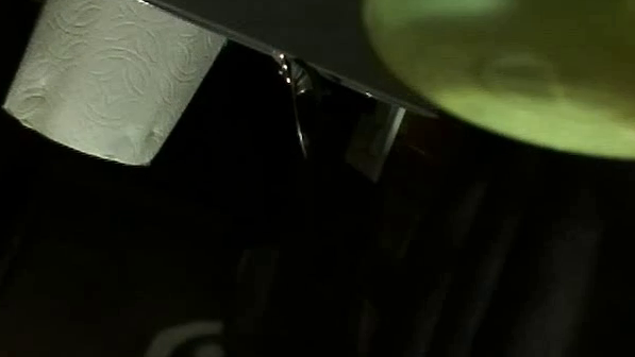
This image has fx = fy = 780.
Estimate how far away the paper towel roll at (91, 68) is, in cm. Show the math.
Physical span ≈ 12.8 cm
Edges: (29, 41), (184, 108)
Span in pixels = √((184 − 29)² + (108 − 41)²) = 169 px
Depth = focal length × physical span ÷ span in pixels = 780 × 12.8 ÷ 169 = 59.1 cm
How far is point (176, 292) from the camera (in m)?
1.052
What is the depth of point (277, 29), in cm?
45.0
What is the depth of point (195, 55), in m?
0.624
